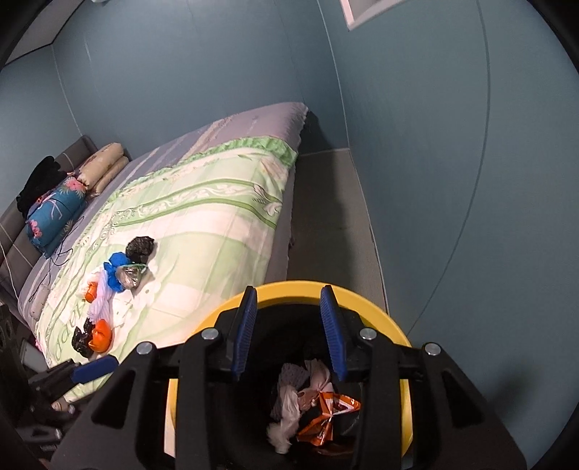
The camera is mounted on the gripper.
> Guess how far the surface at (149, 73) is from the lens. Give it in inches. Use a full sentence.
The depth of the surface at (149, 73) is 46.5 in.
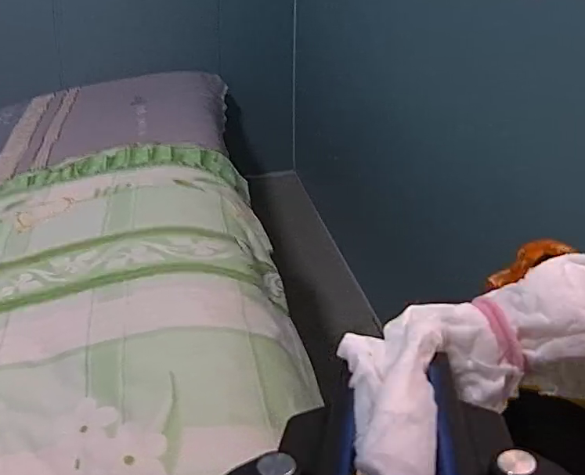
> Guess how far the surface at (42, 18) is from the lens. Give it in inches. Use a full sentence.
The depth of the surface at (42, 18) is 55.1 in.
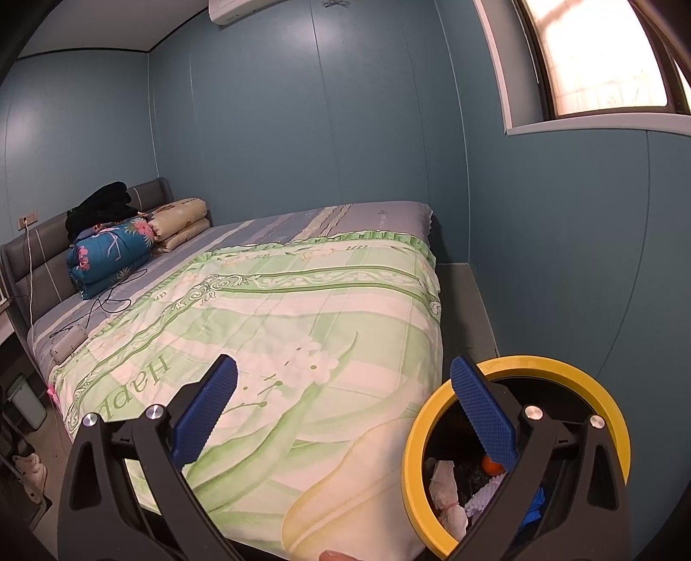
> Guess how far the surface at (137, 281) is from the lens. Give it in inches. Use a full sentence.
The depth of the surface at (137, 281) is 45.1 in.
